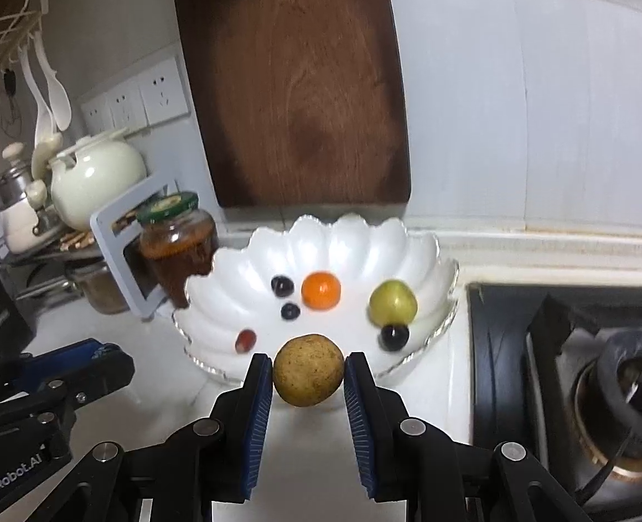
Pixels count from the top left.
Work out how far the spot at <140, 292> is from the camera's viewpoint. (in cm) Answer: 40.9 centimeters.
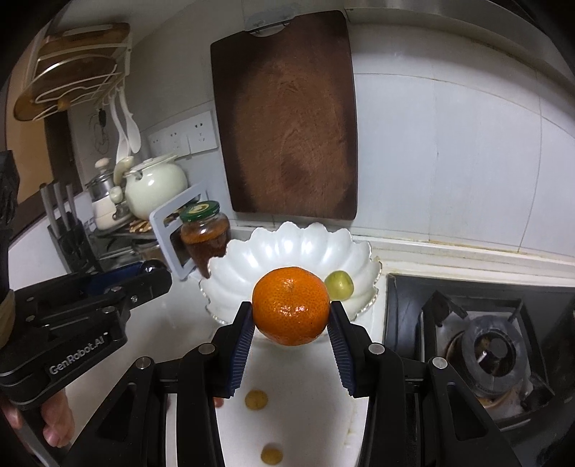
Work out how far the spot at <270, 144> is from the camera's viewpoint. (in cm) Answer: 37.0 centimeters.
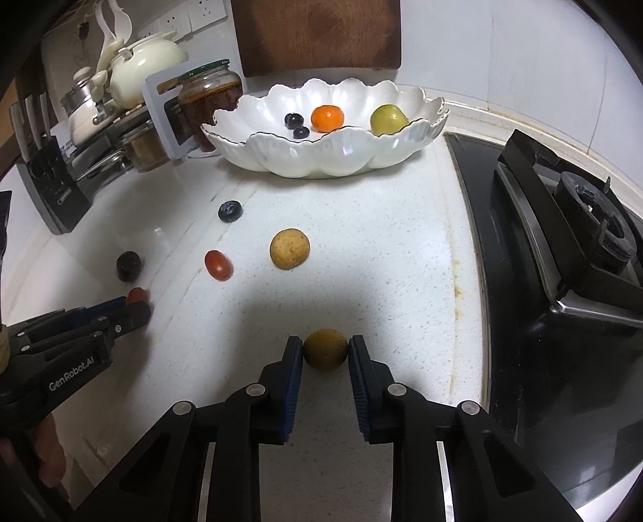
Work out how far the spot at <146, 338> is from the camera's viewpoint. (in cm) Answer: 14.5 centimeters.
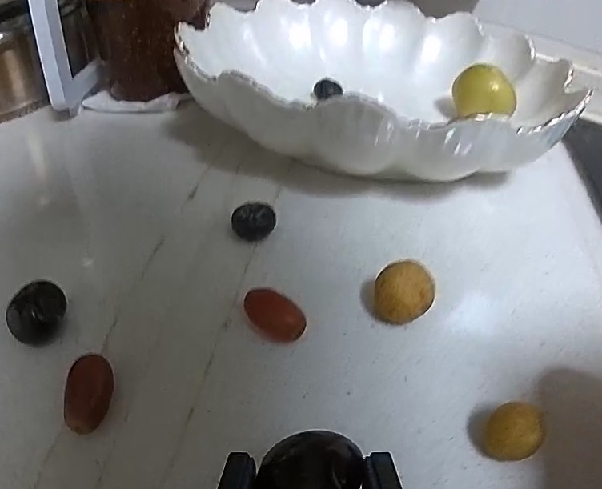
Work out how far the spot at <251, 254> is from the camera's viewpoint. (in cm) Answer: 23.9 centimeters.
